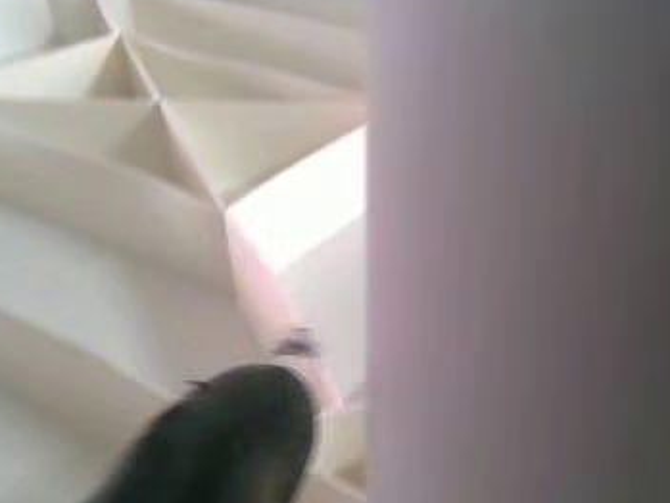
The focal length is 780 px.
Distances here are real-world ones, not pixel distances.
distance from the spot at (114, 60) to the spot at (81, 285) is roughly 14.5 cm
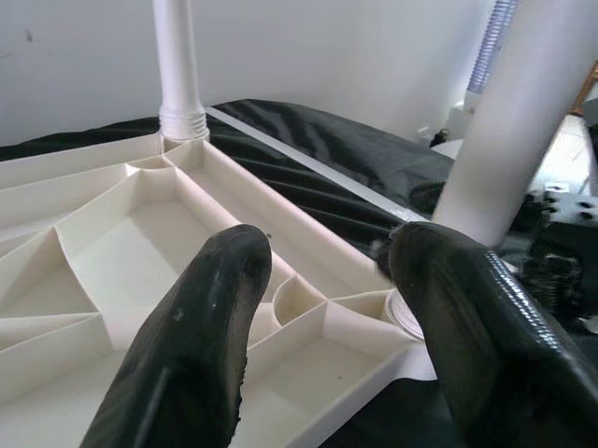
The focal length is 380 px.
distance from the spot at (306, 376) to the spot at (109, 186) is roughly 22.6 cm
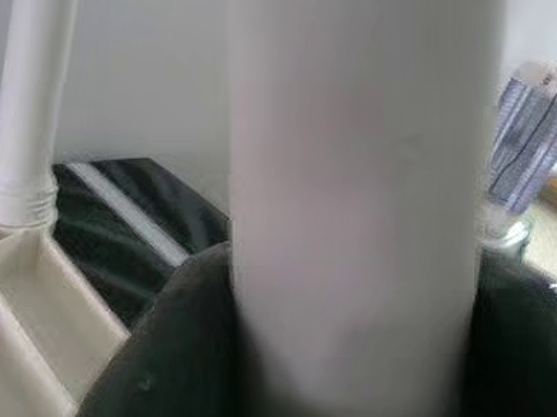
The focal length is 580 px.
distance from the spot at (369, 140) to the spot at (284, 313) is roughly 2.2 cm
